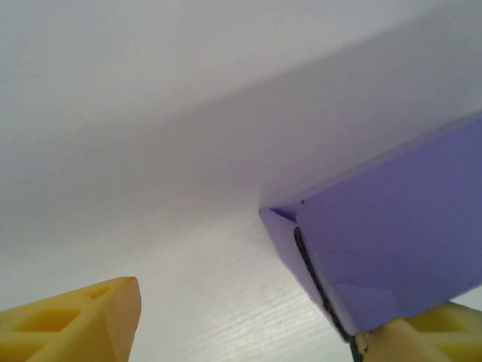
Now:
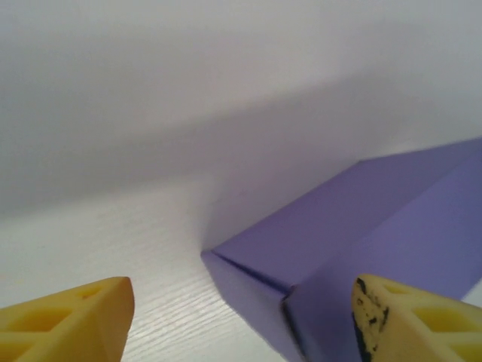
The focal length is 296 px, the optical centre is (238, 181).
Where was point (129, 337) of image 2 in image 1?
[209, 324]
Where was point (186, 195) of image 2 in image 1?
[243, 190]
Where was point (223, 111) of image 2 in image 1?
[268, 102]
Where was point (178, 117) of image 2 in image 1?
[224, 117]
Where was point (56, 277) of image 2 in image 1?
[143, 271]
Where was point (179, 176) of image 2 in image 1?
[234, 173]
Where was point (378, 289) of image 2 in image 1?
on the gripper
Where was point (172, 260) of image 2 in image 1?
[238, 253]
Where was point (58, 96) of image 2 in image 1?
[123, 121]
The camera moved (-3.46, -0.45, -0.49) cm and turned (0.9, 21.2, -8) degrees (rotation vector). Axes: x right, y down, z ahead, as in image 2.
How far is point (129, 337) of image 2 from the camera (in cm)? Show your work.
Match in image 1: (209, 324)
Lens distortion: small
Without the rotation = (209, 324) rotated by (-0.9, -21.2, 8) degrees = (64, 334)
Disparity in x = 64 − 129 = -65 px
Pixels from centre = 64 − 238 = -174 px
Depth = (focal length × move right − pixels from centre × move ahead) / disparity = (296 × (-3.46) − (-174) × (-0.49)) / (-65) = (-1024.16 − 85.26) / (-65) = -1109.42 / (-65) = 17.1 cm
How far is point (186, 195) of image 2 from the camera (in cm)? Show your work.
Match in image 1: (243, 190)
Lens distortion: small
Without the rotation = (243, 190) rotated by (-0.9, -21.2, 8) degrees = (127, 188)
Disparity in x = 127 − 186 = -59 px
Pixels from centre = 127 − 238 = -111 px
Depth = (focal length × move right − pixels from centre × move ahead) / disparity = (296 × (-3.46) − (-111) × (-0.49)) / (-59) = (-1024.16 − 54.39) / (-59) = -1078.55 / (-59) = 18.3 cm
